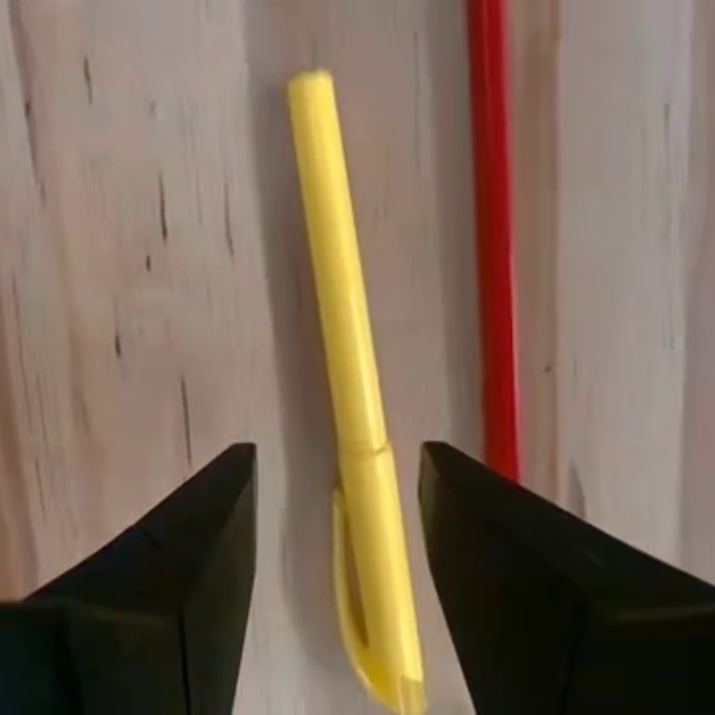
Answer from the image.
To get the yellow pen at (x=344, y=400) to the red pencil at (x=493, y=239), which way does it have to go in the frame: down or up?
=> Up
Which way along the image's horizontal axis does the yellow pen at (x=344, y=400) need to go to meet the red pencil at (x=493, y=239)? Reply with left or right.
=> Right
